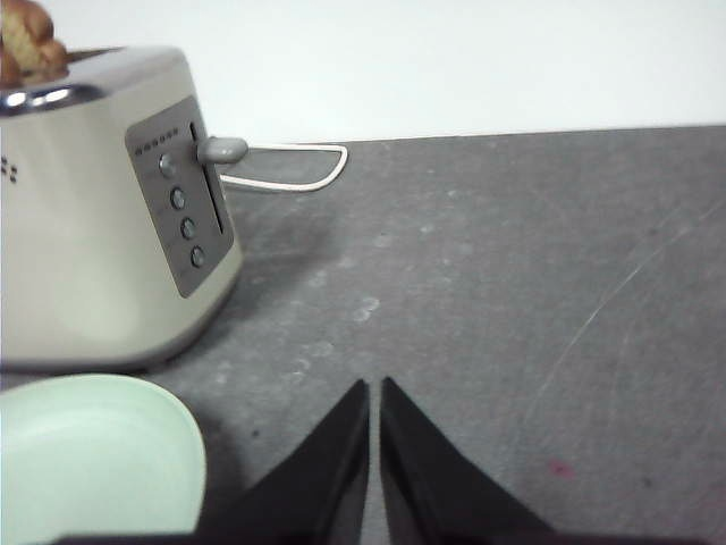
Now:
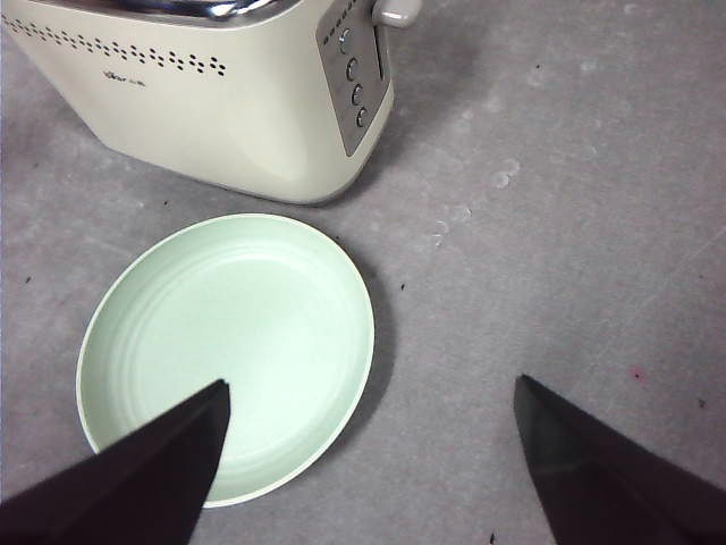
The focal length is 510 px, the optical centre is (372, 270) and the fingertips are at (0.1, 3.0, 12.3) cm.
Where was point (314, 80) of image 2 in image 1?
[127, 190]
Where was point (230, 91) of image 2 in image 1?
[26, 206]
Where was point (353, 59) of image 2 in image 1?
[178, 188]
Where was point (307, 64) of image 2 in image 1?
[118, 170]
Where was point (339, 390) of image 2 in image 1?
out of view
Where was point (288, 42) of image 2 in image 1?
[93, 141]
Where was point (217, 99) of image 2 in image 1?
[10, 220]
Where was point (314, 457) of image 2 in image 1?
out of view
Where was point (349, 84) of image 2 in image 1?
[176, 213]
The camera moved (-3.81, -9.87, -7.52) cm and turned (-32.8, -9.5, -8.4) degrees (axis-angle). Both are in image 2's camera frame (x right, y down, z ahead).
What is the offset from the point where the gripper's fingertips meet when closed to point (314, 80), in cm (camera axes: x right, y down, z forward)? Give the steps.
Same point in image 1: (127, 190)
Lens distortion: small
Without the rotation = (127, 190) rotated by (32.8, 9.5, 8.4) degrees = (207, -206)
Parallax in y = -206 - 80 = -286 px
Pixels from centre = -206 - 270 = -476 px
Depth = (focal length × move down - pixels from centre × move ahead) / parallax = (510 × (-9.87) - (-476) × (-7.52)) / (-286) = (-5033.7 - 3579.52) / (-286) = -8613.22 / (-286) = 30.1 cm
Right of the camera = (x - centre x) × depth / focal length = (314 - 372) × 30.1 / 510 = -3.4 cm
Down from the camera = (y - centre y) × depth / focal length = (80 - 270) × 30.1 / 510 = -11.2 cm
From the fingertips = (right, down, depth) - fingertips = (-3.4, -11.2, 30.1) - (0.1, 3.0, 12.3) = (-3.5, -14.2, 17.8) cm
If I closed now, would that point be between the fingertips? no
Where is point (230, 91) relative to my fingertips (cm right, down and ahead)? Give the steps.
Same point in image 1: (26, 206)
Lens distortion: small
Without the rotation = (26, 206) rotated by (32.8, 9.5, 8.4) degrees = (95, -190)
Parallax in y = -190 - 91 = -281 px
Pixels from centre = -190 - 270 = -460 px
Depth = (focal length × move down - pixels from centre × move ahead) / parallax = (510 × (-9.87) - (-460) × (-7.52)) / (-281) = (-5033.7 - 3459.2) / (-281) = -8492.9 / (-281) = 30.2 cm
Right of the camera = (x - centre x) × depth / focal length = (230 - 372) × 30.2 / 510 = -8.4 cm
Down from the camera = (y - centre y) × depth / focal length = (91 - 270) × 30.2 / 510 = -10.6 cm
From the fingertips = (right, down, depth) - fingertips = (-8.4, -10.6, 30.2) - (0.1, 3.0, 12.3) = (-8.5, -13.6, 17.9) cm
If I closed now, would that point be between the fingertips? no
